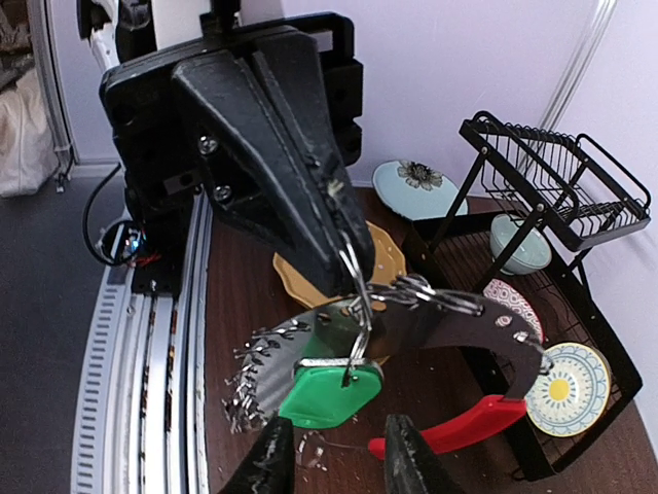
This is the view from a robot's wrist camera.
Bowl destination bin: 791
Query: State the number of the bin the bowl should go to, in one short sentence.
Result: The bowl should go to bin 791.
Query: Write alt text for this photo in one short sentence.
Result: A black robot gripper is near shiny metal pieces with green and red parts, with a rack of dishes behind.
Query: Please report the distance between the lens and the point @ (329, 391).
Result: 3.6 inches.
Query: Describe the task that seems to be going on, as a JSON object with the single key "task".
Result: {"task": "handling a metal object with green and red parts using robot grippers"}
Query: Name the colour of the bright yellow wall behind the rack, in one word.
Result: White
